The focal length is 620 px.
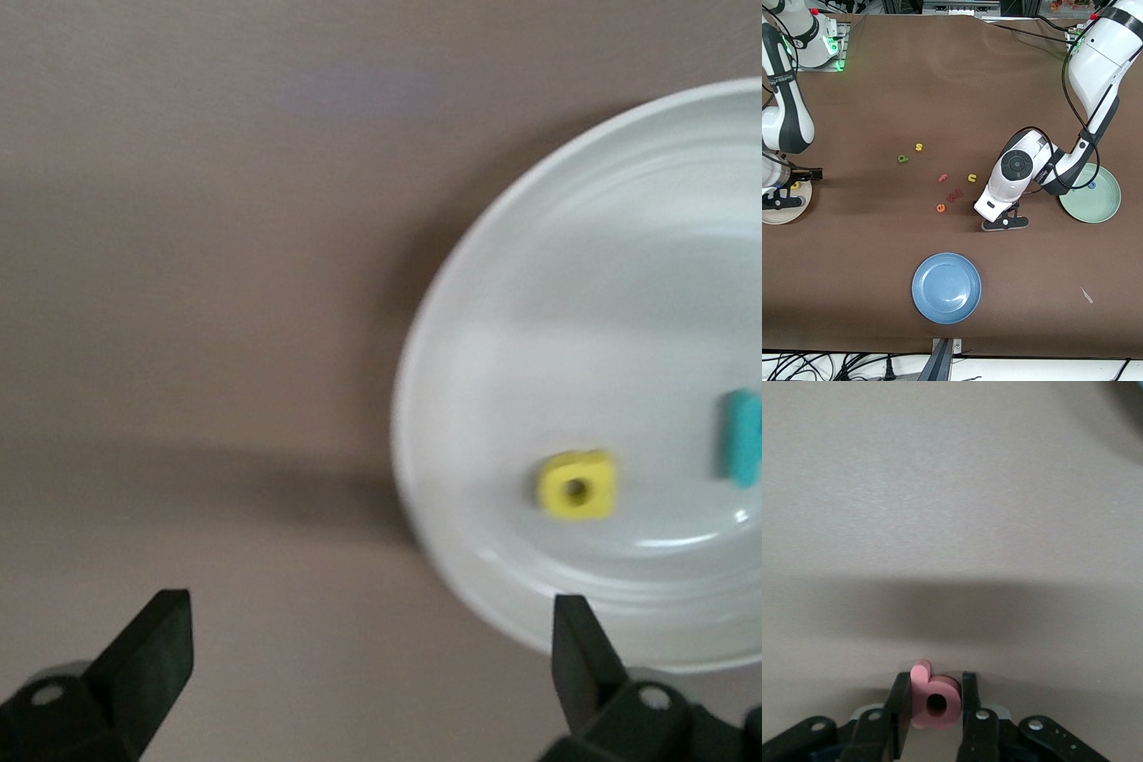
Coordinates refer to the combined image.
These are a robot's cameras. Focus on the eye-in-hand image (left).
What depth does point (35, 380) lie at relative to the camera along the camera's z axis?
0.712ft

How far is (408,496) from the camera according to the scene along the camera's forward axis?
196 millimetres

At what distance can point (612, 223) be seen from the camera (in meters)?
0.179

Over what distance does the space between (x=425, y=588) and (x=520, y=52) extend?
0.189 meters

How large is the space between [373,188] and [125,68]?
7.7 cm

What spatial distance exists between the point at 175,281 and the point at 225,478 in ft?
0.239

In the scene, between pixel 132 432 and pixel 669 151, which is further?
pixel 132 432

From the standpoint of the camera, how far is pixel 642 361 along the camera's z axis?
0.645ft

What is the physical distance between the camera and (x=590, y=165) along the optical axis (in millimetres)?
165

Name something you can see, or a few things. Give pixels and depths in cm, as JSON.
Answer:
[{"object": "beige plate", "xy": [446, 349], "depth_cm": 18.8}]

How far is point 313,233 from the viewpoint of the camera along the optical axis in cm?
19.3

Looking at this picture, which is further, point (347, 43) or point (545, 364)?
point (545, 364)

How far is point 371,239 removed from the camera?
192 mm

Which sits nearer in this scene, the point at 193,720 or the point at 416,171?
the point at 416,171

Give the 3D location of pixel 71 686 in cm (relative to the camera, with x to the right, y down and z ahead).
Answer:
(-5.5, 5.5, 11.2)

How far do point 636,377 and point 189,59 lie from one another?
6.56 inches

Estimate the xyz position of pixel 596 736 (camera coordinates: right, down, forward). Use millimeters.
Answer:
(33, 54, 91)

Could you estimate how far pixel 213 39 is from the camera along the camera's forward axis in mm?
174
